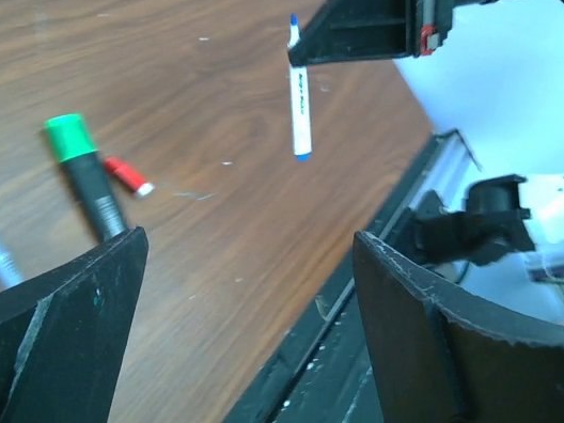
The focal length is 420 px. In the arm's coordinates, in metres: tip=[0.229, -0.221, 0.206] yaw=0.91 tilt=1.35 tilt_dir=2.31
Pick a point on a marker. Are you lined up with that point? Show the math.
Marker: pixel (73, 144)
Where the gripper would land if lowered vertically: (86, 303)
Error right in the picture ≈ -0.034 m
Error up in the picture ≈ 0.106 m
Picture right, in the arm's axes = (cos(yaw), sin(yaw)) = (cos(0.91), sin(0.91)) = (0.614, 0.790)
Picture up, in the arm's axes = (-sin(yaw), cos(yaw)) = (-0.790, 0.614)
Move = error right * picture right + error up * picture up = -0.034 * (0.614, 0.790) + 0.106 * (-0.790, 0.614) = (-0.105, 0.038) m
New position = tip + move = (0.229, -0.221) + (-0.105, 0.038) = (0.124, -0.183) m
Distance to move = sqrt((-0.105)^2 + 0.038^2) = 0.112 m
Lined up (within 0.02 m)? 0.112 >= 0.02, so no
